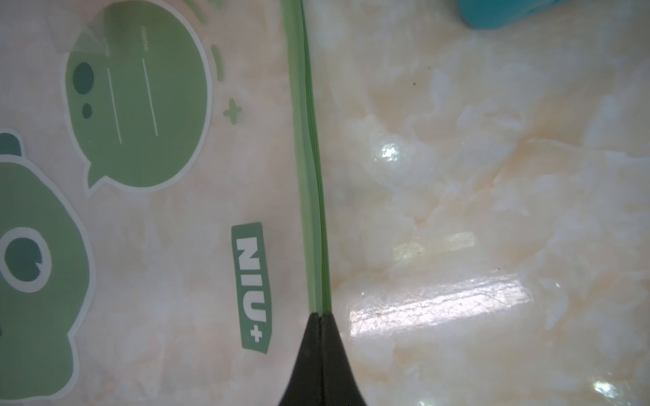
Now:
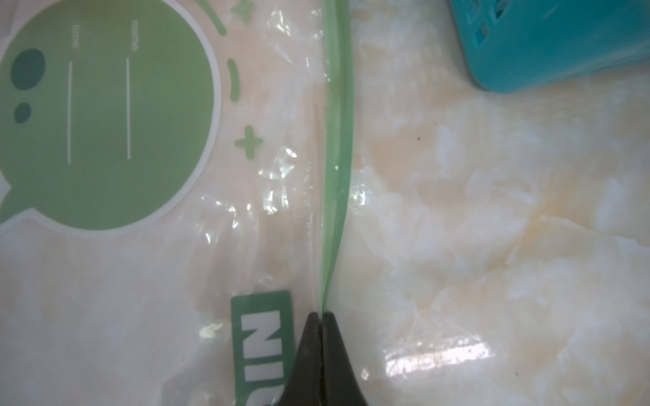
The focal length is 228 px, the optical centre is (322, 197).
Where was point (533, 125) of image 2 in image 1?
[525, 55]
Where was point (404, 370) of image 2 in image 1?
[406, 268]
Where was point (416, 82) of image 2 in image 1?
[411, 31]
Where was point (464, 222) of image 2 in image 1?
[456, 151]
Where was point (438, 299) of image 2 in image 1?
[433, 215]
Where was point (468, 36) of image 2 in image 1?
out of view
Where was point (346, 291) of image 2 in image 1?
[358, 214]
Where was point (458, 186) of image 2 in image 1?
[451, 121]
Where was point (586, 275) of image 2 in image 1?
[570, 188]
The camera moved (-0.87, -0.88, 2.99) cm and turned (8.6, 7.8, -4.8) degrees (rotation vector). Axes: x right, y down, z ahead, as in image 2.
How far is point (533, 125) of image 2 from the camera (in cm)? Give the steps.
In image 1: (525, 55)
Lens distortion: small, but non-square pixels can throw off triangulation
Depth ≈ 10.8 cm
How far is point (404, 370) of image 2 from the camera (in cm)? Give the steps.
In image 1: (406, 268)
Lens distortion: small, but non-square pixels can throw off triangulation
Depth ≈ 9.5 cm
